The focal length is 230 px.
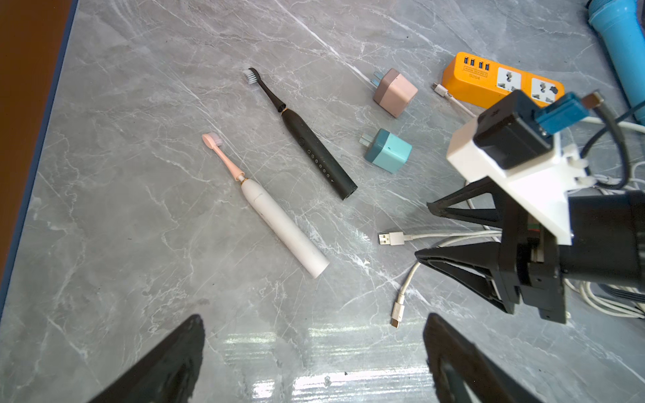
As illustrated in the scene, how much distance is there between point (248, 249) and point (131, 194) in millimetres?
159

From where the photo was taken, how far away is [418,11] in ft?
1.26

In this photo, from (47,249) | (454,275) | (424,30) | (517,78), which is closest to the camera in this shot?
(454,275)

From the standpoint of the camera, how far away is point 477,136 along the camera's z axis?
13.8 cm

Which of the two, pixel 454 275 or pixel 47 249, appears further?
pixel 47 249

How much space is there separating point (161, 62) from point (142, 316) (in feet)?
1.04

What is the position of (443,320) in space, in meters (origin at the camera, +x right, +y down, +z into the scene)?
(0.047, 0.043, 0.090)

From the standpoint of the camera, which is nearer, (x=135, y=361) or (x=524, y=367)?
(x=135, y=361)

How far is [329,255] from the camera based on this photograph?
27.6cm

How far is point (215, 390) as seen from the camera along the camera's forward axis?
233 mm

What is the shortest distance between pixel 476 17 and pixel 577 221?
1.316 ft

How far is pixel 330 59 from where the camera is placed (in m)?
0.34

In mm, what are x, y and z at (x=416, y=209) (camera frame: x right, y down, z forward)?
(123, 10, 300)

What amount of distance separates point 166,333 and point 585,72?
703 millimetres

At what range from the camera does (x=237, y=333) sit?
247 mm

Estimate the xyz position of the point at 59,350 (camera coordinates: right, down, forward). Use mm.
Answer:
(-272, 145, 228)

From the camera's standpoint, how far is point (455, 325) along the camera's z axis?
10.65 inches

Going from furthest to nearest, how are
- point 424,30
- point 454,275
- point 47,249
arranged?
point 424,30 > point 47,249 > point 454,275

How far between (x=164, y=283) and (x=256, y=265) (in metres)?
0.10

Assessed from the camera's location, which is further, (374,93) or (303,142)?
(374,93)

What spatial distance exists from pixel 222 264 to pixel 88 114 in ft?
0.87

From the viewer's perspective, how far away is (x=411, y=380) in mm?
253

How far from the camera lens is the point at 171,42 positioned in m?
0.33
